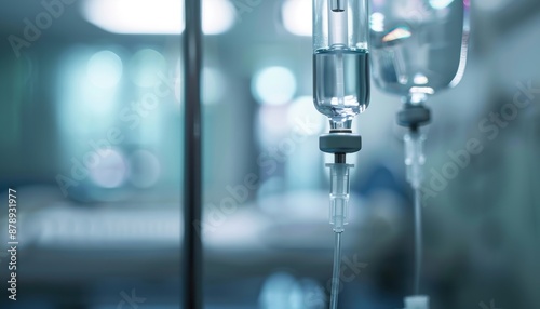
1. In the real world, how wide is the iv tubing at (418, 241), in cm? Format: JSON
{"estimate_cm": 0.3}
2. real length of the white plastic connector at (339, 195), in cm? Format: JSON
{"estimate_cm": 2.9}
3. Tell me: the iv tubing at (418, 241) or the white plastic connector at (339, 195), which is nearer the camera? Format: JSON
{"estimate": "white plastic connector"}
